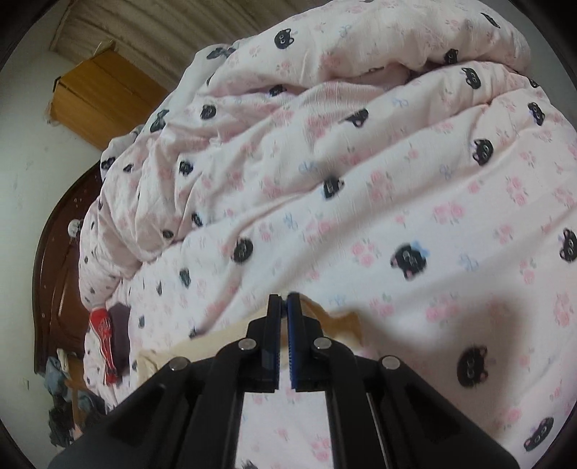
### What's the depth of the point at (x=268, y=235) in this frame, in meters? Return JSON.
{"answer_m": 0.257}

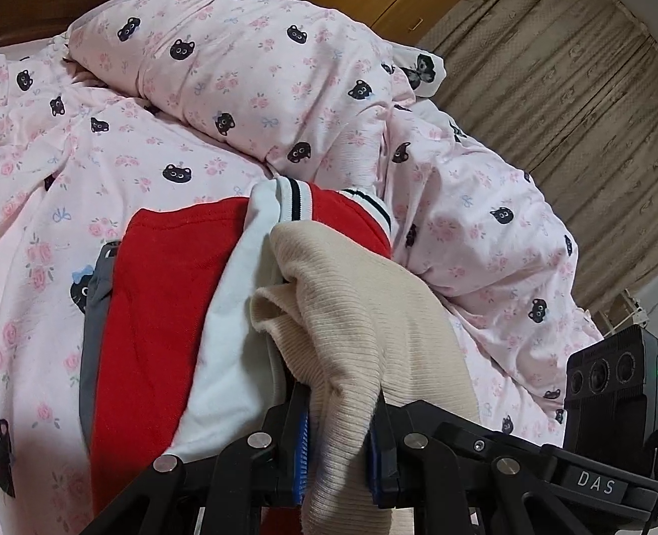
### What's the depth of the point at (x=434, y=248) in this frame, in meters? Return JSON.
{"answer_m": 0.355}

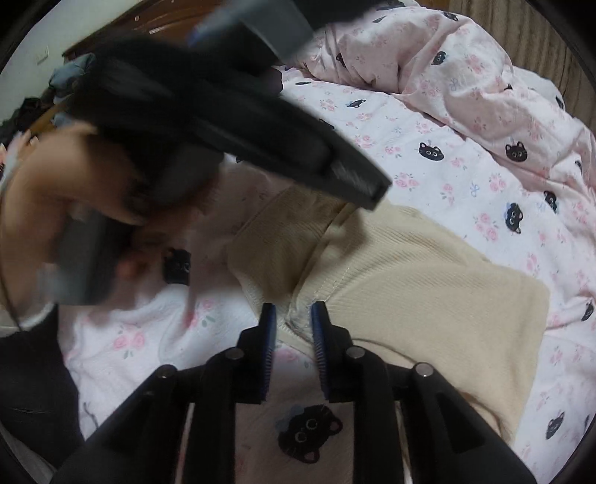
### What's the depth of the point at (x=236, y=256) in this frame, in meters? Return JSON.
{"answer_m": 0.137}

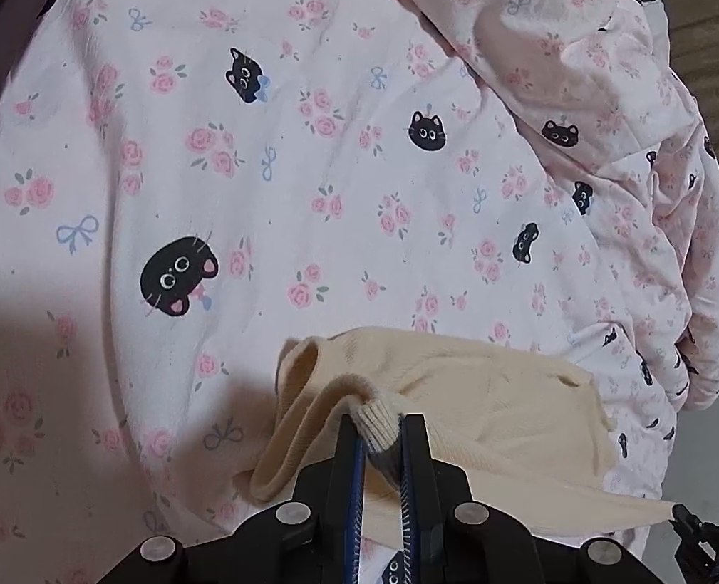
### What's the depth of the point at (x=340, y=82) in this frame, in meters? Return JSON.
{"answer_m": 0.250}

